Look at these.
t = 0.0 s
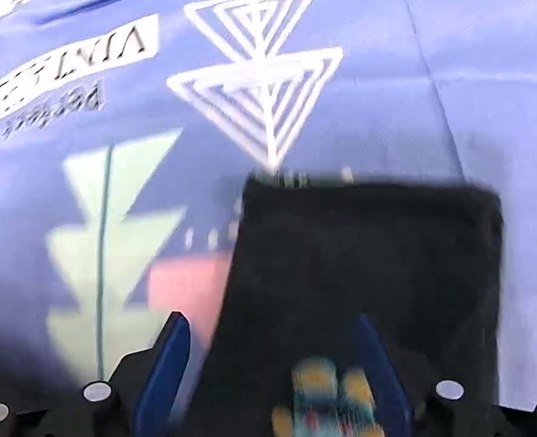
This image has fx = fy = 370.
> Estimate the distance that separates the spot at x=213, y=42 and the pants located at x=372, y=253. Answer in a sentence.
As the crow flies, the spot at x=213, y=42 to the pants located at x=372, y=253 is 6.6 inches.
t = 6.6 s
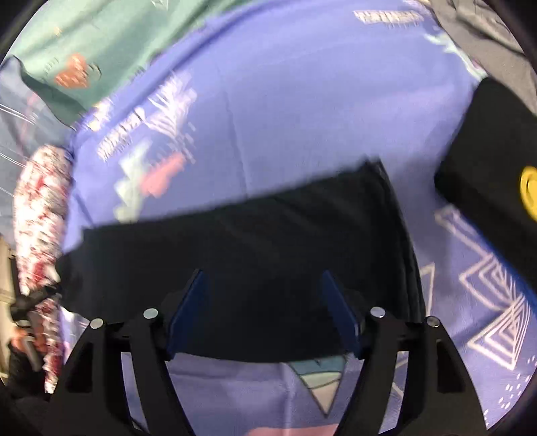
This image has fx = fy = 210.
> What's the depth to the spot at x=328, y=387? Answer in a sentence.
From the viewpoint of this photo, the spot at x=328, y=387 is 4.2 inches away.
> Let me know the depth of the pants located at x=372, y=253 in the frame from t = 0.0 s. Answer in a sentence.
Measured from the camera, the pants located at x=372, y=253 in the frame from t = 0.0 s is 6.4 inches away.
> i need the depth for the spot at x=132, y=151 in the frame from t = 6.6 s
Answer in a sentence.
The spot at x=132, y=151 in the frame from t = 6.6 s lies at roughly 12.1 inches from the camera.
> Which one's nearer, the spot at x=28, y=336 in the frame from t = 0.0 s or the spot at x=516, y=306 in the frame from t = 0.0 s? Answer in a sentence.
The spot at x=28, y=336 in the frame from t = 0.0 s and the spot at x=516, y=306 in the frame from t = 0.0 s differ in depth, and the closer of them is the spot at x=516, y=306 in the frame from t = 0.0 s.
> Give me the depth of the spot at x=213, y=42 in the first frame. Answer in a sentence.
The picture puts the spot at x=213, y=42 in the first frame at a depth of 8.8 inches.
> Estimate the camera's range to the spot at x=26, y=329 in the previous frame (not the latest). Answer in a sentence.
In camera coordinates, the spot at x=26, y=329 in the previous frame (not the latest) has a depth of 7.7 inches.
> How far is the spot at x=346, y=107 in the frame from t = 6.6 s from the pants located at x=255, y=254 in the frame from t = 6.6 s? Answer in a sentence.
The pants located at x=255, y=254 in the frame from t = 6.6 s lies at a distance from the spot at x=346, y=107 in the frame from t = 6.6 s of about 6.6 inches.
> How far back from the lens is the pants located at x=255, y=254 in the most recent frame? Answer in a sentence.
Measured from the camera, the pants located at x=255, y=254 in the most recent frame is 6.3 inches away.
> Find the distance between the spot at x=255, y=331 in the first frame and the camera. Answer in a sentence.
Judging by eye, the spot at x=255, y=331 in the first frame is 6.3 inches from the camera.
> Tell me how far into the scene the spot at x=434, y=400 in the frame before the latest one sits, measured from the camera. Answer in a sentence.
The depth of the spot at x=434, y=400 in the frame before the latest one is 2.8 inches.
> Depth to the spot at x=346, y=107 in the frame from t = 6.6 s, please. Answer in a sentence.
Relative to the camera, the spot at x=346, y=107 in the frame from t = 6.6 s sits at a depth of 6.9 inches.
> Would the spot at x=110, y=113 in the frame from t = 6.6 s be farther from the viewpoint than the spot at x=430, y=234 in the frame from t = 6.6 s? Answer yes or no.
Yes
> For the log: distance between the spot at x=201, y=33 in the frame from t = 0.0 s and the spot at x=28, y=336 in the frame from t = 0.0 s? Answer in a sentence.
The vector from the spot at x=201, y=33 in the frame from t = 0.0 s to the spot at x=28, y=336 in the frame from t = 0.0 s has a length of 9.0 inches.
